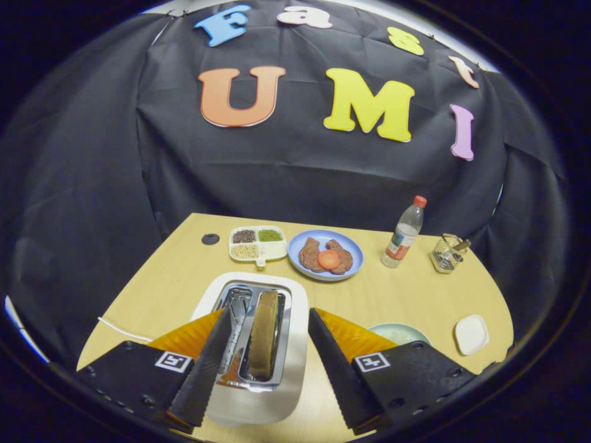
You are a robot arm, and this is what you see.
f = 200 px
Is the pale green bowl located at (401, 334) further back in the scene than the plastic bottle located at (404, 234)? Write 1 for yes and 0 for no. 0
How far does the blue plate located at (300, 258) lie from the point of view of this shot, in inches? 19.7 in
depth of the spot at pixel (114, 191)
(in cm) 46.1 cm
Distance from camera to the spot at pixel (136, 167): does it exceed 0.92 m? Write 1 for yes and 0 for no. 0
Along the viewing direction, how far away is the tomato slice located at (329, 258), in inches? 19.4 in
